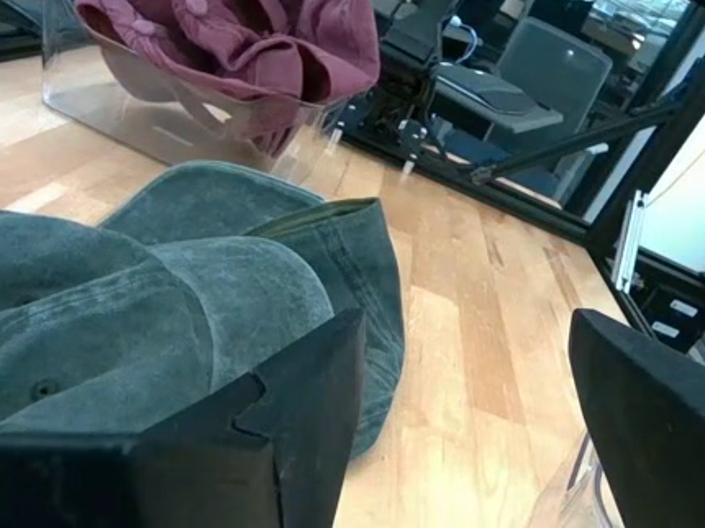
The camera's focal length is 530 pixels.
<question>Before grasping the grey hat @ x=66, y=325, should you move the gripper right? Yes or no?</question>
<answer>no</answer>
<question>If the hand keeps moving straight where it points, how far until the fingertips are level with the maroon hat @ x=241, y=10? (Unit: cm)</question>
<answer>roughly 40.0cm</answer>
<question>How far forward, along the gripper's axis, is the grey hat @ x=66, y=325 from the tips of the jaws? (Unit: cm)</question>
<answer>roughly 10.6cm</answer>
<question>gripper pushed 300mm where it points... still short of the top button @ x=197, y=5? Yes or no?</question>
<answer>yes</answer>
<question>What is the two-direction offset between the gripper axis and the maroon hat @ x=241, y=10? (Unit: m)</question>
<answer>left: 0.156m and up: 0.085m</answer>
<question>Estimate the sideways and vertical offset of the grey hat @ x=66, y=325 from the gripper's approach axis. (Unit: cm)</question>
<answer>left: 16.0cm and down: 5.9cm</answer>
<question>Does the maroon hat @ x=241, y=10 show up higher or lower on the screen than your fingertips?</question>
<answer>higher</answer>
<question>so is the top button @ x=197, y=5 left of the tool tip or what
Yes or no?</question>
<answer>yes</answer>
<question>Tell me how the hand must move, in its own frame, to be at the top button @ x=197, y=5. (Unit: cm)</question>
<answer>left: 18.6cm, up: 8.7cm and forward: 37.8cm</answer>
